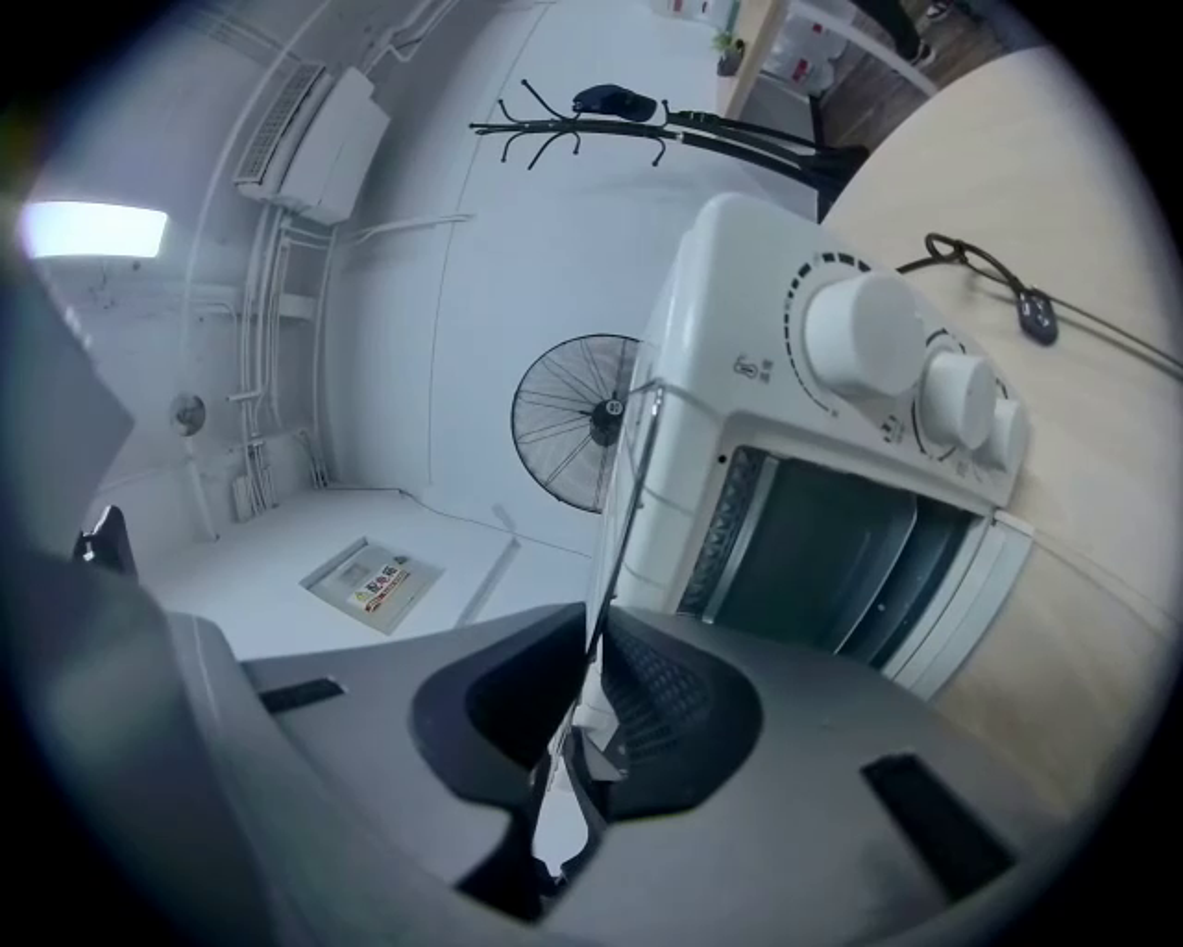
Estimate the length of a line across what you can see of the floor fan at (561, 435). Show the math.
Real size ≈ 64.4 cm
Edge pixels: (549, 492), (584, 335)
Size in pixels = √((584 - 549)² + (492 - 335)²) = 161 px
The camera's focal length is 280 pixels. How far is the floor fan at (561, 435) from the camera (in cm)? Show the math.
Distance from the camera = focal length · real size / size in pixels = 280 · 64.4 / 161 = 112.0 cm
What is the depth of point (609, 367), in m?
1.021
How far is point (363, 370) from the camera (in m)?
1.468
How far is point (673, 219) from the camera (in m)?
1.108
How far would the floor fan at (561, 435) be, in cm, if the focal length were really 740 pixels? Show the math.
Distance from the camera = focal length · real size / size in pixels = 740 · 64.4 / 161 = 296.0 cm
